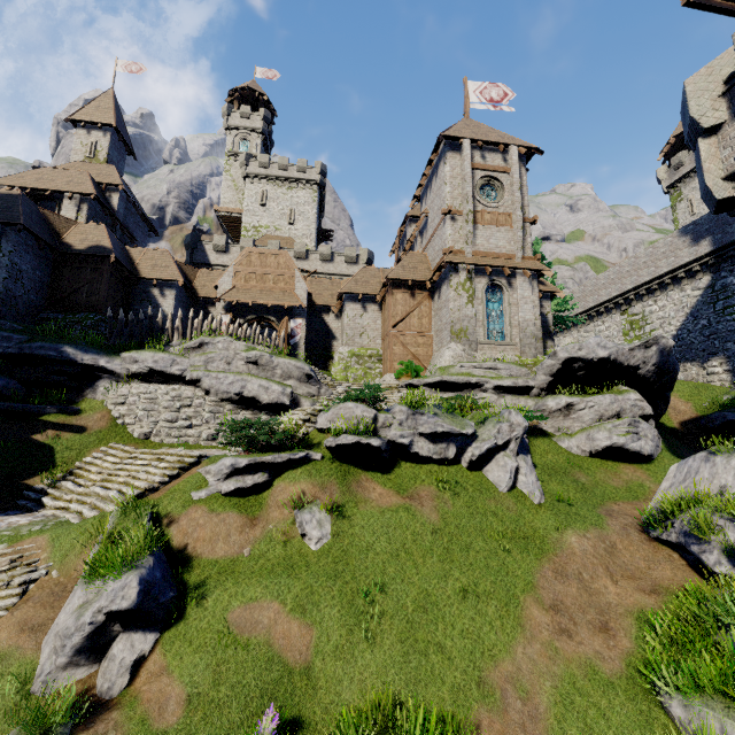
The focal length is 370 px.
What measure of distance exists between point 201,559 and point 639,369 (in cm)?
1974

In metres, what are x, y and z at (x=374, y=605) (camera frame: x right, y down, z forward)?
(0.17, 5.51, 8.49)

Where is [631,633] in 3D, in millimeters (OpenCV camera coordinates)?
(5911, 5963, 8242)

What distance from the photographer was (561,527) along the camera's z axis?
1088 cm

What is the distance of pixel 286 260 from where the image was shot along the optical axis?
91.2ft

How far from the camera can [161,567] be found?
834cm

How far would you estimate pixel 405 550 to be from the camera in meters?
9.86

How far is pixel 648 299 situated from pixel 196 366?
31.3m

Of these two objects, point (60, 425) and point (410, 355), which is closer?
point (60, 425)

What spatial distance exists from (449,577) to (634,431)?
1159 centimetres

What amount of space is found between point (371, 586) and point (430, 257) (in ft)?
75.4

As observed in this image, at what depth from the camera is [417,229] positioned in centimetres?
2986

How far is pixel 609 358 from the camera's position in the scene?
17.6 metres

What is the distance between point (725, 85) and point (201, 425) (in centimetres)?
2145

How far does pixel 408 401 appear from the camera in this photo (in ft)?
45.5

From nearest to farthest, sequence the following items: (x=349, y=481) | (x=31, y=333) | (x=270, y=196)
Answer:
(x=349, y=481) → (x=31, y=333) → (x=270, y=196)

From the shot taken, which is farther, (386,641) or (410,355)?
(410,355)

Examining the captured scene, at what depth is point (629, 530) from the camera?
1106cm

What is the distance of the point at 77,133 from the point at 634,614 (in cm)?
4910

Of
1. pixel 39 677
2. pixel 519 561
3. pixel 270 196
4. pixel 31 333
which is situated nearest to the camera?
pixel 39 677

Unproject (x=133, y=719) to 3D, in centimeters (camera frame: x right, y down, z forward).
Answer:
(-399, 601, 627)

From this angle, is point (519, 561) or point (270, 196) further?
point (270, 196)

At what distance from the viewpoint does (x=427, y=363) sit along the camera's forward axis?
2473 centimetres
